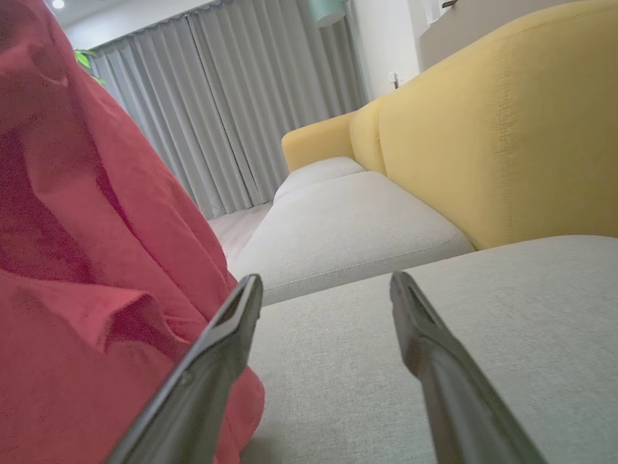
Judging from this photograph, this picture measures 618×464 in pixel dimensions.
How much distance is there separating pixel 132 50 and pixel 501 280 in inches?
163.28

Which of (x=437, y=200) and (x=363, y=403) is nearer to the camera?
(x=363, y=403)

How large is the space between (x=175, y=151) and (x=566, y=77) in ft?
12.437

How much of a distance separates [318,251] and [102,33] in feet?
12.862

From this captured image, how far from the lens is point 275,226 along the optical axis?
953mm

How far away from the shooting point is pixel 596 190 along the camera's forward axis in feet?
1.657

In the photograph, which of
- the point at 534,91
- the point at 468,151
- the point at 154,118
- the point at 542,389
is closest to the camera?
the point at 542,389

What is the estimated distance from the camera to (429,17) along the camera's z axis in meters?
1.562

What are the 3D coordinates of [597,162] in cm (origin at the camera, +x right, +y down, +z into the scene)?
(46.7, -11.3, 49.2)

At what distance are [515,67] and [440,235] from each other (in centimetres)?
30.4

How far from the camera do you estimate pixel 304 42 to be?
11.073 ft

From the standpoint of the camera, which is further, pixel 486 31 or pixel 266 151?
pixel 266 151

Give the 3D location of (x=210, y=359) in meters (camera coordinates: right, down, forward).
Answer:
(-0.024, 0.031, 0.075)

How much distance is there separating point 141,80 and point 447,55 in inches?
129.69

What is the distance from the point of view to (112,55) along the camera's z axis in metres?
3.437

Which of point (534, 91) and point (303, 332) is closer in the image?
point (303, 332)

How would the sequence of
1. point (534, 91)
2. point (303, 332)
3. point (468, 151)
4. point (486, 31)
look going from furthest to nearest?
point (486, 31)
point (468, 151)
point (534, 91)
point (303, 332)

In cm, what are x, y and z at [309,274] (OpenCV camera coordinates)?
(0.1, 8.5, 63.3)

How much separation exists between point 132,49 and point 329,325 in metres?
4.079

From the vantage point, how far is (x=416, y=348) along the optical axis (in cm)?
7.7

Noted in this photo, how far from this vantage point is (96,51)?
3.427 m

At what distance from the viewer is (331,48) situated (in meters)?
3.382

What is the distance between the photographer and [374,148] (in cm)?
165.2
